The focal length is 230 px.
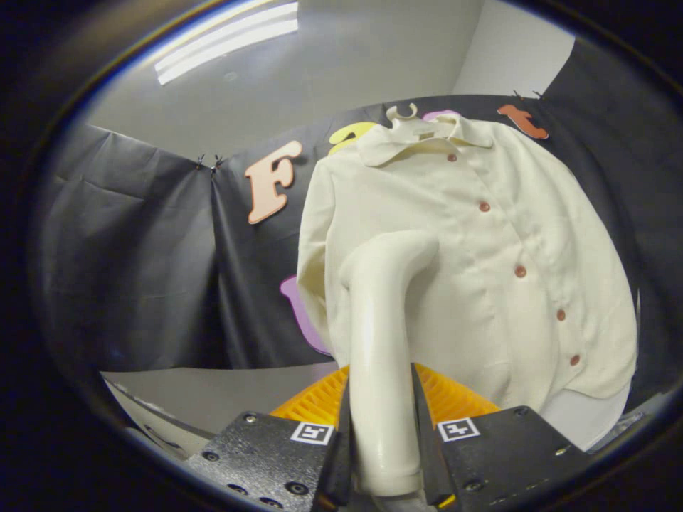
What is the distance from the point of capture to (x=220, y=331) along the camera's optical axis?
0.62m

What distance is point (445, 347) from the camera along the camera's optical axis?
0.637 ft

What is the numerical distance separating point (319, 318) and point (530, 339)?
9.45 inches

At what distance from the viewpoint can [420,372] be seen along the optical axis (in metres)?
0.11

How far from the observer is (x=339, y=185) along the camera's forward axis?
12.34 inches

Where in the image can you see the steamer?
[381, 341]

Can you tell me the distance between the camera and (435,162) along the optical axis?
0.919ft

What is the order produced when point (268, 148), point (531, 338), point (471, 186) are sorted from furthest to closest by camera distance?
point (268, 148)
point (471, 186)
point (531, 338)

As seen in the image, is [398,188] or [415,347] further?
[398,188]

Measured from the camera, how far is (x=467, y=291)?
21.0cm

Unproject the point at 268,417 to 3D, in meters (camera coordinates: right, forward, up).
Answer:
(-0.034, 0.068, -0.071)

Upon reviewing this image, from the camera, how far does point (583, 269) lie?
0.17m

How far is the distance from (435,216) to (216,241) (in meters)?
0.76

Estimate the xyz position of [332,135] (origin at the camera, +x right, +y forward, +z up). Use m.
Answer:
(-0.060, 0.826, 0.555)

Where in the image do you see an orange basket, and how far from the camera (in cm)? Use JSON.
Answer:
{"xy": [452, 398], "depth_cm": 8.2}

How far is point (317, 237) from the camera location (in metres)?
0.28

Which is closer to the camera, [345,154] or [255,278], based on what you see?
[345,154]

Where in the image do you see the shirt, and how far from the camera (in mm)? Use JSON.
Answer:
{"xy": [496, 249], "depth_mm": 217}

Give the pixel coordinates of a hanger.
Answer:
(396, 121)

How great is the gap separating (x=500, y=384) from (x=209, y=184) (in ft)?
3.95

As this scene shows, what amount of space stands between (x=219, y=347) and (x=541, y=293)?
2.568 feet
